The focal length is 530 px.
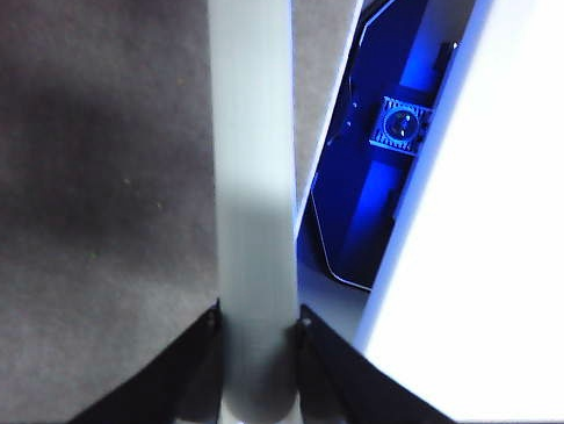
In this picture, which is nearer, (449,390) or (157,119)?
(157,119)

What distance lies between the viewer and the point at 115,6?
7.76 inches

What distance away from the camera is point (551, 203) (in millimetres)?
216

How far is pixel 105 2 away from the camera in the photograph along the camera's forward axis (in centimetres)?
19.7

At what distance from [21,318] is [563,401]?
0.23 m

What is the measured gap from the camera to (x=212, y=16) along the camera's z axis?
113 millimetres

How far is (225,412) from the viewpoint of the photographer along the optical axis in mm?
121

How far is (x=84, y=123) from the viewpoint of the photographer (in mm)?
203

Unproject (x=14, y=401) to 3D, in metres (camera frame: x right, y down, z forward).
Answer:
(-0.112, 0.079, 0.217)

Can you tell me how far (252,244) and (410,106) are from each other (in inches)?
29.57

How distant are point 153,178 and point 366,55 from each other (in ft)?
2.32

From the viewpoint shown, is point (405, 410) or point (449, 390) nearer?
point (405, 410)

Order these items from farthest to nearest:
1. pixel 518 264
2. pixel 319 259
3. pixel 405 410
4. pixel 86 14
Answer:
pixel 319 259 > pixel 518 264 > pixel 86 14 > pixel 405 410

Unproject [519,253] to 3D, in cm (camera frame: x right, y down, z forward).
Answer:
(9.6, 1.7, 21.9)

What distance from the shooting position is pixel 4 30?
19.8 centimetres

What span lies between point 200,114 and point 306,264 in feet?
2.43

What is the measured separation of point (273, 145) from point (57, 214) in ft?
0.42

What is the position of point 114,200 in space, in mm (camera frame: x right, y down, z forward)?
(-67, -5, 207)

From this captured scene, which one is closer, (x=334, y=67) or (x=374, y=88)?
(x=334, y=67)

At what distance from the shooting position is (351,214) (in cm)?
89.0

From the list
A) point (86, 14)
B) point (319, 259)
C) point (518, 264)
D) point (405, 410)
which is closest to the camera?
point (405, 410)

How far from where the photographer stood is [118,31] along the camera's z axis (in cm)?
19.8

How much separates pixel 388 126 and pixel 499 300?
625 mm
